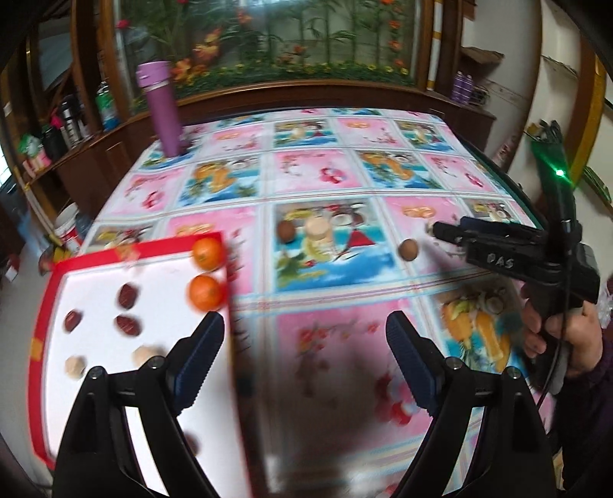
Seen from the camera, pixel (188, 184) lies at a depth of thirty-three centimetres.
From pixel (443, 270) to pixel (169, 121) it is fifty-two centimetres.
Measured from the camera, the closer of pixel (169, 121) and pixel (201, 251) is pixel (201, 251).
